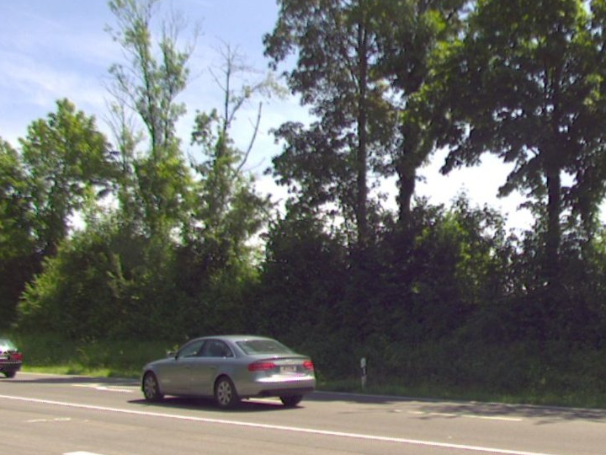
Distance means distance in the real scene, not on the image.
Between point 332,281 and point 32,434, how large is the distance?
1780 centimetres

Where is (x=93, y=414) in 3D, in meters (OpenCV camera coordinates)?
(-4.01, 3.58, 16.96)

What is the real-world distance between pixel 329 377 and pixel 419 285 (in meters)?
12.8

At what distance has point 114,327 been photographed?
41.5m

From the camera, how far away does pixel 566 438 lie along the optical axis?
11.5 m

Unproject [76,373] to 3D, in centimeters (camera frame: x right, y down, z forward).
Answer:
(-909, 586, 3574)

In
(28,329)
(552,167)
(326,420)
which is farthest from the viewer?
(28,329)

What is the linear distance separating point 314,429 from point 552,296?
12215 mm

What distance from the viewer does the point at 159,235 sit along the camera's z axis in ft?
139

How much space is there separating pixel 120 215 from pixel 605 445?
116 feet

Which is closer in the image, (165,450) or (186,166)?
(165,450)

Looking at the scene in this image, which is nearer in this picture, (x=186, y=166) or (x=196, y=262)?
(x=196, y=262)

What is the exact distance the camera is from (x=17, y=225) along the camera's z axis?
5255 cm

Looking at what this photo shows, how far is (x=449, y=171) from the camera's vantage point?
24.7 m

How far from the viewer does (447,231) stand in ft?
94.0

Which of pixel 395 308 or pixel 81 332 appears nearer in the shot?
pixel 395 308

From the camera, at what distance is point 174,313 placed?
37535 mm

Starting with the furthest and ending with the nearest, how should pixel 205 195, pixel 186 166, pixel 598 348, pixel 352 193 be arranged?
pixel 186 166 → pixel 205 195 → pixel 352 193 → pixel 598 348

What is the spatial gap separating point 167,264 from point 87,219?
11.4 meters

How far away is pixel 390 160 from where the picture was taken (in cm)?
2913

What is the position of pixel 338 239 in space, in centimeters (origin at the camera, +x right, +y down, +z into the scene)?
(146, 47, 3278)

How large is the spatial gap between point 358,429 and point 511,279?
1480 cm

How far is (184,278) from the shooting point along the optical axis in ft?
122
